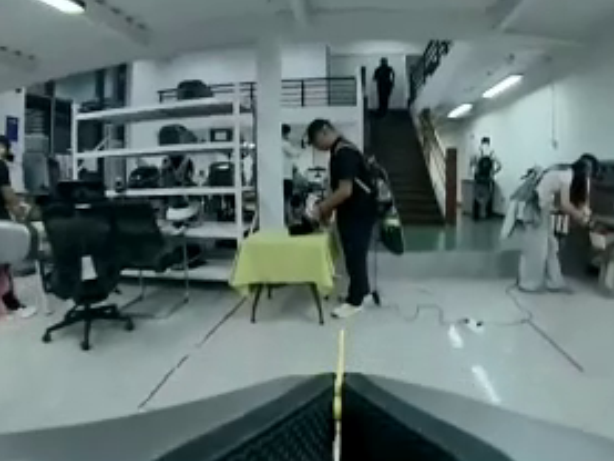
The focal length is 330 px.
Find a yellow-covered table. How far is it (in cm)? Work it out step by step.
Location: (282, 260)
Opposite edges: (231, 273), (333, 276)
Span in pixels = √((333 − 231)² + (276 − 273)²) = 102 px
Physical span ≈ 77.0 cm
Depth = focal length × physical span / span in pixels = 330 × 77.0 / 102 = 249.1 cm
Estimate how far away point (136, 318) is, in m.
2.483
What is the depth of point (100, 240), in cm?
207.6
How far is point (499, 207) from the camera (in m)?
5.714
